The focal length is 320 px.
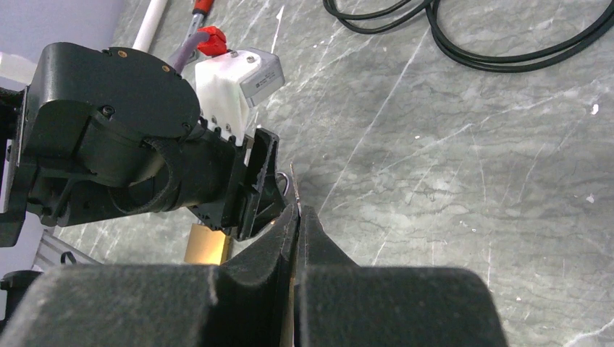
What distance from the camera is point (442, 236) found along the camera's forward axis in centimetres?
26.6

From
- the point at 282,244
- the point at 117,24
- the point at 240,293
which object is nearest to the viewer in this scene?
the point at 240,293

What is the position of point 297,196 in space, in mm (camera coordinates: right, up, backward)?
(-16, -27, -345)

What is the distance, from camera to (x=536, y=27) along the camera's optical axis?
26.4 cm

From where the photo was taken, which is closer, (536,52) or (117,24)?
(536,52)

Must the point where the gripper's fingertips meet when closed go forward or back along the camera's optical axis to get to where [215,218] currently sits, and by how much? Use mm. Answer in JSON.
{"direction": "forward", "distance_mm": 120}

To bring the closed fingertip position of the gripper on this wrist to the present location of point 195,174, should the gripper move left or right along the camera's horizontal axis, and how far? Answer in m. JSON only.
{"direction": "left", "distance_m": 0.082}

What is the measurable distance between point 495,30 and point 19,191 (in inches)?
14.30

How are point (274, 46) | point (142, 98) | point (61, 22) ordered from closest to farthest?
point (142, 98)
point (274, 46)
point (61, 22)

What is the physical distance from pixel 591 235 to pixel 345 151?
0.686 ft

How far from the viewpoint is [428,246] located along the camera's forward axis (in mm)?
271

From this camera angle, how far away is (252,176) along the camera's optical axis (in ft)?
0.881

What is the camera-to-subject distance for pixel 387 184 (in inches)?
11.85

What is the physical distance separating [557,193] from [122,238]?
1.900ft

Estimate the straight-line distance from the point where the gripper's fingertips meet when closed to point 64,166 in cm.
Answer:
12.3

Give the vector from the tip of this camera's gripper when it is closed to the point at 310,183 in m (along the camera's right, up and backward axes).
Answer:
(0.004, 0.006, -0.197)

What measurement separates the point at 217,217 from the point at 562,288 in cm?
26.5

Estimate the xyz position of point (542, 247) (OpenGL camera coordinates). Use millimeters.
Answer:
(170, -56, -230)

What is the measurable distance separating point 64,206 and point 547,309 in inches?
12.82

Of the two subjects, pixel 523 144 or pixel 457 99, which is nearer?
pixel 523 144

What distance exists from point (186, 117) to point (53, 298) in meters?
0.148

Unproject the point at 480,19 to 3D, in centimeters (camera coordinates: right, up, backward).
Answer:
(15.6, 14.1, -28.9)

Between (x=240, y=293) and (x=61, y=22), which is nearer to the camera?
(x=240, y=293)

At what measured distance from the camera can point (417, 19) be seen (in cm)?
32.2

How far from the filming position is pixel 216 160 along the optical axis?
9.71 inches

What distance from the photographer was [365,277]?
0.032 metres

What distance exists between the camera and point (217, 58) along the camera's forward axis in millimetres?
242
